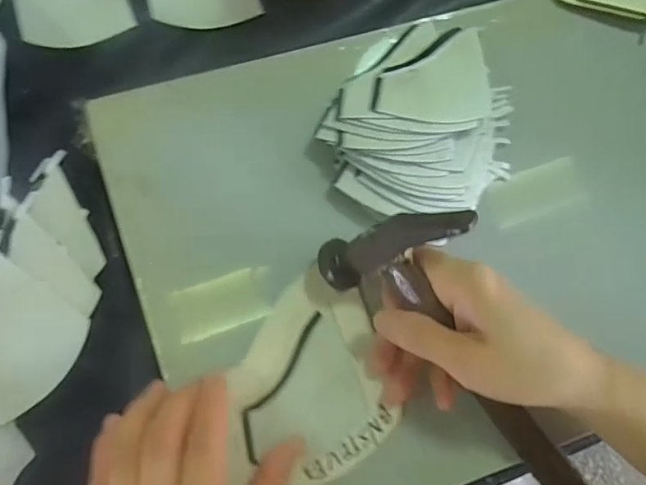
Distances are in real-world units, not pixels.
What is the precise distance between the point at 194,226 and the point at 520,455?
242 mm

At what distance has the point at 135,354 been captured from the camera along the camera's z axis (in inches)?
12.75

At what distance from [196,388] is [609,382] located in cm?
21.4

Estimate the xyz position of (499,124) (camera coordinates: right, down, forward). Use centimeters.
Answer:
(11.4, -7.6, 33.0)

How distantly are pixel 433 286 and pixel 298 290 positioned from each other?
8.3 centimetres

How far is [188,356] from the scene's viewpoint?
311mm

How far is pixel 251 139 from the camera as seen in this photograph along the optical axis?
33.4 cm

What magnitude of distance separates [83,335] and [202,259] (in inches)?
3.26

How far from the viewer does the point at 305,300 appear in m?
0.31

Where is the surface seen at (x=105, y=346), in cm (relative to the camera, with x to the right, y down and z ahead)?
(-13.1, 6.3, 32.4)

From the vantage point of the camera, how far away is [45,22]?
33.3 cm

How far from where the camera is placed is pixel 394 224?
0.27m

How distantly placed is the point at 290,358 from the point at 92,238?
0.465 ft

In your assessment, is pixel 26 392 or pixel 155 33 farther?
pixel 155 33

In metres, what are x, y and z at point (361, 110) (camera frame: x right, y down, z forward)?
(0.023, -0.076, 0.299)

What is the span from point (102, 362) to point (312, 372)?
0.13 meters

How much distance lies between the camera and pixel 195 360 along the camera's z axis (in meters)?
0.31

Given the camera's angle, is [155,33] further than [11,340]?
Yes

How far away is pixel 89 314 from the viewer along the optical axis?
0.32 metres

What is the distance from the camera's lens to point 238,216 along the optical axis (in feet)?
1.10
